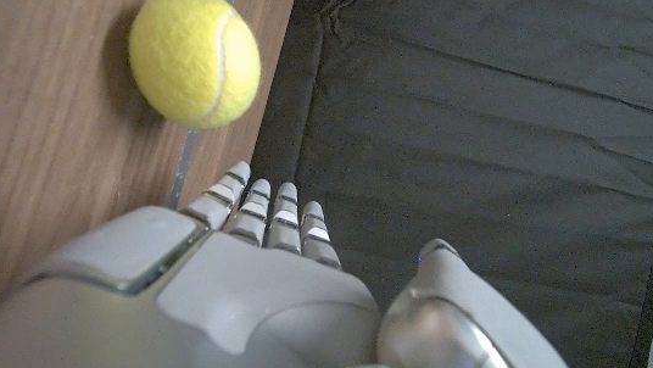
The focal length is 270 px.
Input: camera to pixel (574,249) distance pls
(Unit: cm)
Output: Looks like 57 cm.
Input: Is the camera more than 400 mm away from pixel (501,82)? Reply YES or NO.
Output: YES
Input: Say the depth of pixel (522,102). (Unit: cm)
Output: The camera is 56 cm from pixel (522,102).
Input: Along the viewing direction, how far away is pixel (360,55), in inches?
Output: Depth: 21 in.
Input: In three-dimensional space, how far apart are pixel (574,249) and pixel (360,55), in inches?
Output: It's about 22 in.
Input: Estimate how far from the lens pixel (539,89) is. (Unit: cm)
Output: The camera is 57 cm from pixel (539,89).
